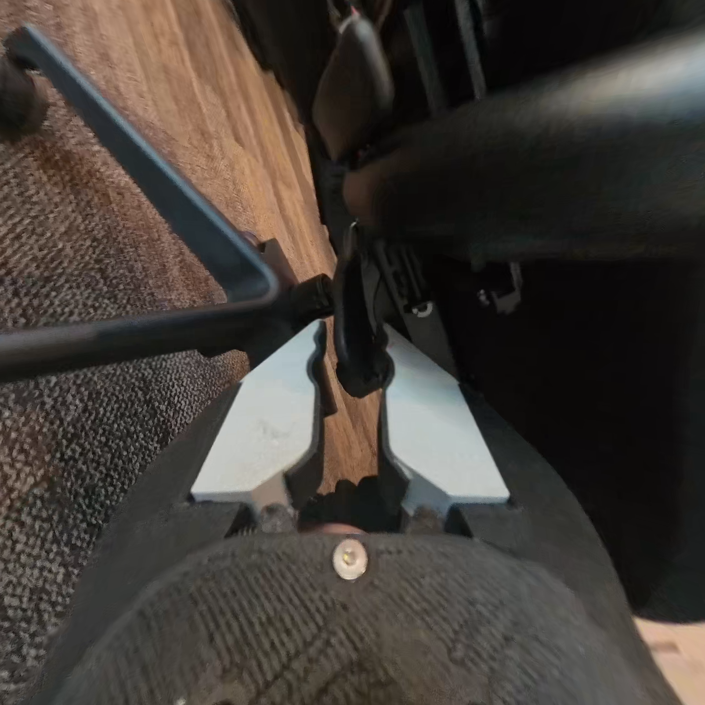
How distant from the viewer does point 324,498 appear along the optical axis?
0.48 meters

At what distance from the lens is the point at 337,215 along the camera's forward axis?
22.8cm

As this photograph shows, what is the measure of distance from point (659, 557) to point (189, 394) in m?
0.49

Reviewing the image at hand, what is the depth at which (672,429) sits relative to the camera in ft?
0.45

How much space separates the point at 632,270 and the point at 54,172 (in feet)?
1.81

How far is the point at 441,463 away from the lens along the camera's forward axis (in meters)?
0.07

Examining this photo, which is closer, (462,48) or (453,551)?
(453,551)

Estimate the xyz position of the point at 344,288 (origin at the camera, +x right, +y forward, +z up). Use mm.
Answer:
(-4, 155, 34)

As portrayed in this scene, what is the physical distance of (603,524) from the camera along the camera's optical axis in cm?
19.6

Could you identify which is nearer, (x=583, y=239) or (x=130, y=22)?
(x=583, y=239)

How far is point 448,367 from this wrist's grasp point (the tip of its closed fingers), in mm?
159

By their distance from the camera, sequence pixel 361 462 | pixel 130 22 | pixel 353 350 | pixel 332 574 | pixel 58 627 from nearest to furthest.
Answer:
pixel 332 574, pixel 353 350, pixel 58 627, pixel 130 22, pixel 361 462

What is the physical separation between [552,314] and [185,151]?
29.34 inches

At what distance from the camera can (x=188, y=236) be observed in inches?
12.96

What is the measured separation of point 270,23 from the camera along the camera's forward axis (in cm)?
15.2

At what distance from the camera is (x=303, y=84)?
14.7 centimetres

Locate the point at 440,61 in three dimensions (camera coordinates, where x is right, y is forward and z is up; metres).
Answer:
(0.025, 0.084, 0.083)

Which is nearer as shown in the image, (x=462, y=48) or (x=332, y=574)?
(x=332, y=574)

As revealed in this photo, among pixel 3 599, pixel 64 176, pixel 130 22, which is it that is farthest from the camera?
pixel 130 22

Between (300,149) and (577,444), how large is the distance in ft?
5.69

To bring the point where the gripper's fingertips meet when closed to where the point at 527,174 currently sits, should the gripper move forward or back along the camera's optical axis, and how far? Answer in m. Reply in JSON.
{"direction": "back", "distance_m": 0.103}

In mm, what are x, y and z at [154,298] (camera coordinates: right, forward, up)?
(-287, 429, 79)

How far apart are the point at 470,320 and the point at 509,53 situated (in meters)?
0.15

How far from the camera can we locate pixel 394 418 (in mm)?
82

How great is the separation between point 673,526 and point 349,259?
22.2cm

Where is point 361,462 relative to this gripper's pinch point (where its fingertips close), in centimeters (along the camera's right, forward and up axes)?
(2.9, 80.8, -37.3)

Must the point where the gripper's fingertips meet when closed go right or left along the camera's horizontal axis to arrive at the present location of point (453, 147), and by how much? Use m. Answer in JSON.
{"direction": "right", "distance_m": 0.021}
